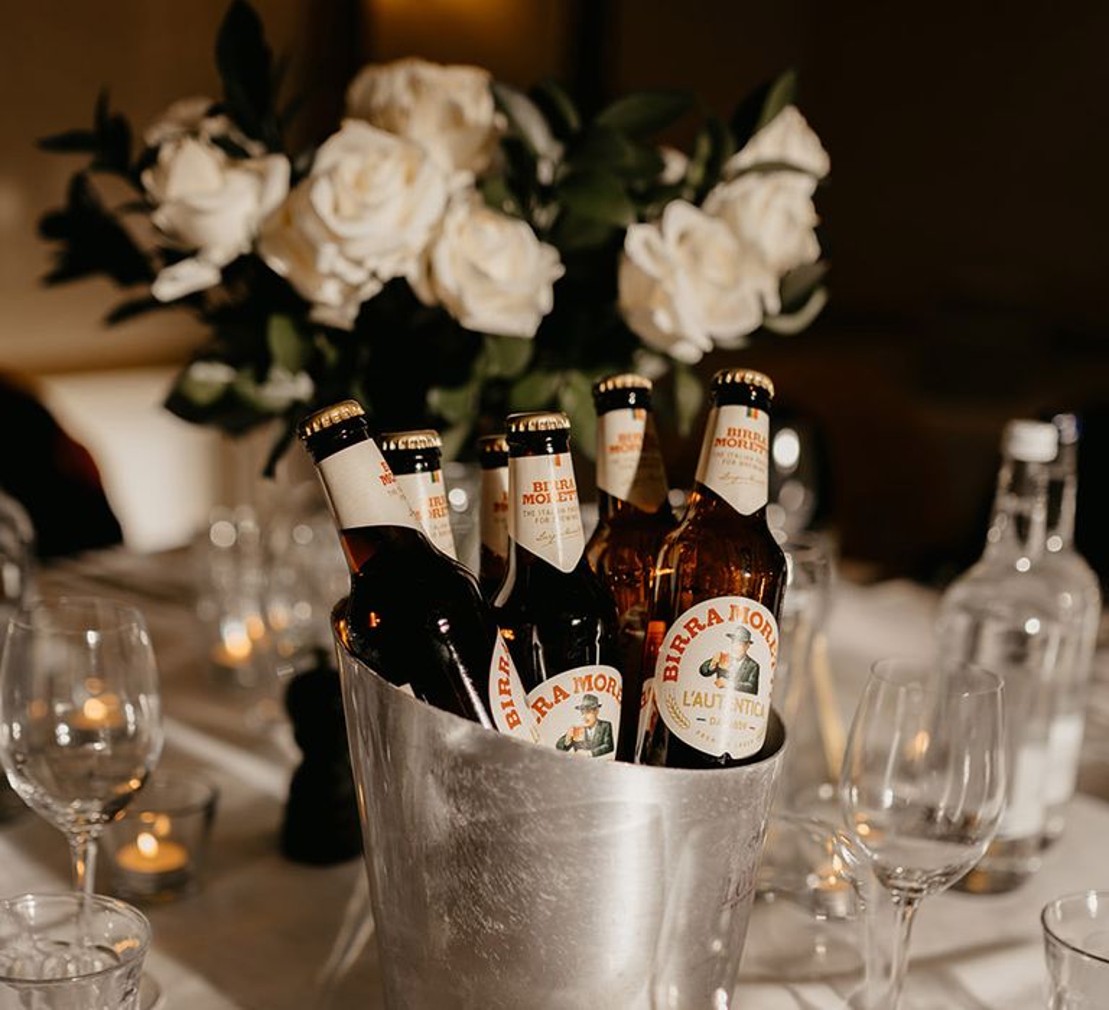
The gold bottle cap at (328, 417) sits 88 centimeters from the camera.
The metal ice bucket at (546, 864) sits 86 centimeters from the camera.
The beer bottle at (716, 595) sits 95 centimeters from the camera.
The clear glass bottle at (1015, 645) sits 126 centimeters from the camera.
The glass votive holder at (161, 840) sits 112 centimeters from the camera.
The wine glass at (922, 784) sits 101 centimeters from the camera.
